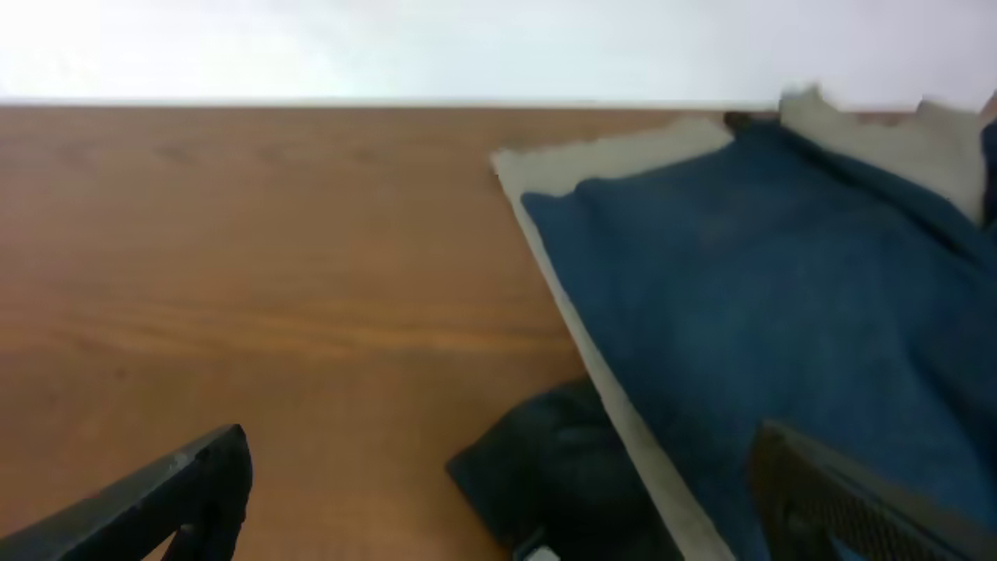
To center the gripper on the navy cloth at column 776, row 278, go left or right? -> Right.
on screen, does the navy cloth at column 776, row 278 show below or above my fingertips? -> In the photo, the navy cloth at column 776, row 278 is above the fingertips.
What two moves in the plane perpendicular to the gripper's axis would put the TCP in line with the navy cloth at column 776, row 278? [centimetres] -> It's 19.1 centimeters right and 7.1 centimeters down.
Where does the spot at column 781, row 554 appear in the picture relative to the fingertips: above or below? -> The spot at column 781, row 554 appears below the fingertips in the picture.
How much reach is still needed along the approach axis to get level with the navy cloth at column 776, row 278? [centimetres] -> 24.1 centimeters along the approach axis.
